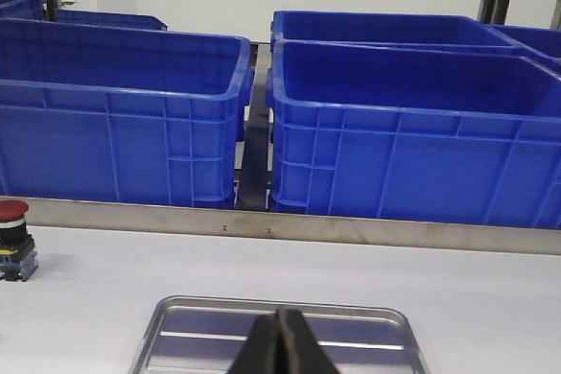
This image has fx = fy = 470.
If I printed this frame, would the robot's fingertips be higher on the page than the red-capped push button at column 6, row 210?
No.

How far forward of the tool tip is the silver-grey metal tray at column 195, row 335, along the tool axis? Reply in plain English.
Moving straight along its axis, the tool tip reaches the level of the silver-grey metal tray at column 195, row 335 after 0.258 m.

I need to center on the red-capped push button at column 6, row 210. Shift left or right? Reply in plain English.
Relative to the end effector, the red-capped push button at column 6, row 210 falls on the left.

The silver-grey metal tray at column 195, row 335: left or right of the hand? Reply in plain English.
With the gripper as reference, the silver-grey metal tray at column 195, row 335 sits to the left.

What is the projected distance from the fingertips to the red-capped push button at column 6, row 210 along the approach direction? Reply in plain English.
Along the gripper's pointing direction, the red-capped push button at column 6, row 210 lies ahead of the fingertips by 0.334 m.

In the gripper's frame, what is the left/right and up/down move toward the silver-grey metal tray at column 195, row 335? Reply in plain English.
The in-plane displacement from the gripper axis to the silver-grey metal tray at column 195, row 335 amounts to 0.072 m left and 0.172 m down.

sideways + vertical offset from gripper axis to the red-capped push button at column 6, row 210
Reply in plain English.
The in-plane displacement from the gripper axis to the red-capped push button at column 6, row 210 amounts to 0.261 m left and 0.083 m down.

